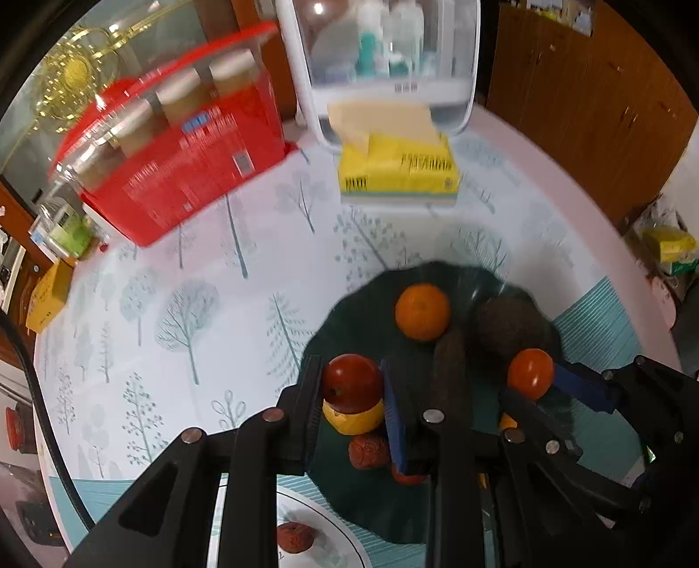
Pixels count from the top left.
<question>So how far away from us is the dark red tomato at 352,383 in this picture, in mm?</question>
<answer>101 millimeters or so.</answer>
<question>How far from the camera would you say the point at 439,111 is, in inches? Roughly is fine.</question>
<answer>Close to 13 inches.</answer>
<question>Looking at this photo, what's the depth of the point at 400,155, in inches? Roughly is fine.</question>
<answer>10 inches from the camera.</answer>
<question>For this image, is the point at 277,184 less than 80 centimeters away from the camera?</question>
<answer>yes</answer>
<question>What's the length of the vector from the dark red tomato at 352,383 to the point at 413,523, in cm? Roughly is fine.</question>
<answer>Looks like 15 centimeters.</answer>
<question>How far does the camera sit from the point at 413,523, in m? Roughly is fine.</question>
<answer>It's 0.14 meters away.</answer>
